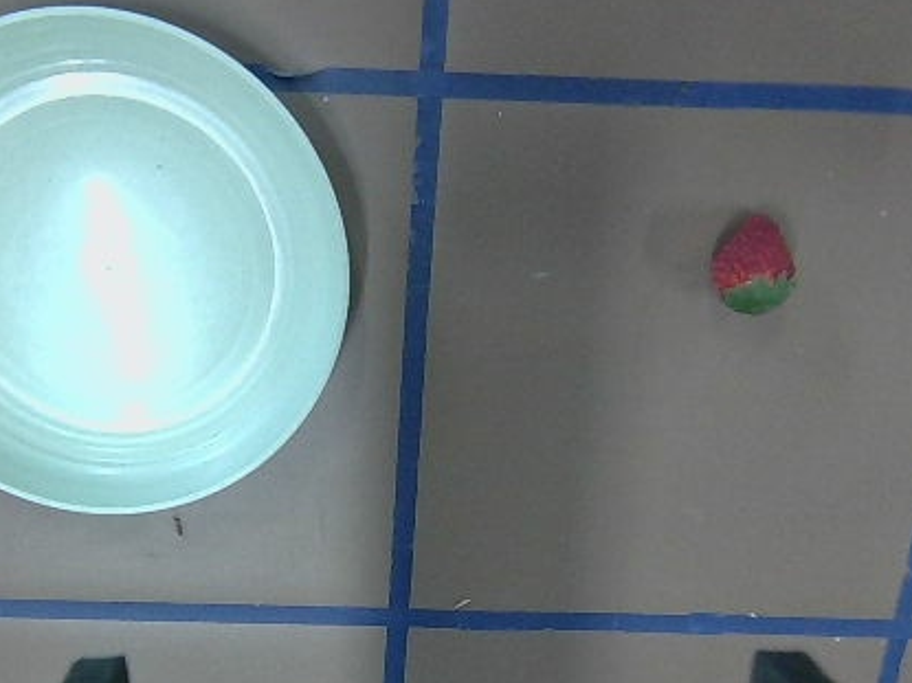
If the camera were level and pointing due south, would the strawberry near (754, 269) be toward the west or east?
Options: east | west
west
Centered and lined up on top of the strawberry near (754, 269), would the plate near (95, 242) extend past both ends of it?
Options: no | yes
yes
